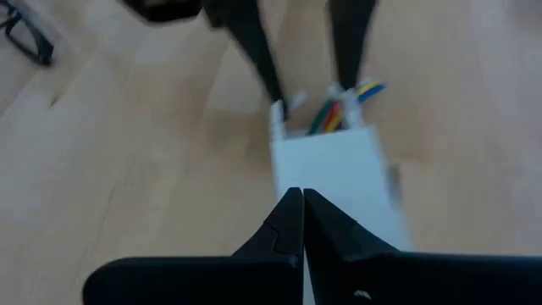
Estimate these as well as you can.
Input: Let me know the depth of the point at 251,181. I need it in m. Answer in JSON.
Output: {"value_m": 0.190}
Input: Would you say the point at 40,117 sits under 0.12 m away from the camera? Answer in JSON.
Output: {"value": false}
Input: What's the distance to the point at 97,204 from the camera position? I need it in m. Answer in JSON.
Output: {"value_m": 0.191}
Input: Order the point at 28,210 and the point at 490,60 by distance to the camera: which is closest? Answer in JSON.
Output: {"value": "point at 28,210"}
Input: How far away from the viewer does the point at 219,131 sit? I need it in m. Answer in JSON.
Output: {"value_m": 0.212}
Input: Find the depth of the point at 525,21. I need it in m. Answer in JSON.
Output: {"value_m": 0.244}
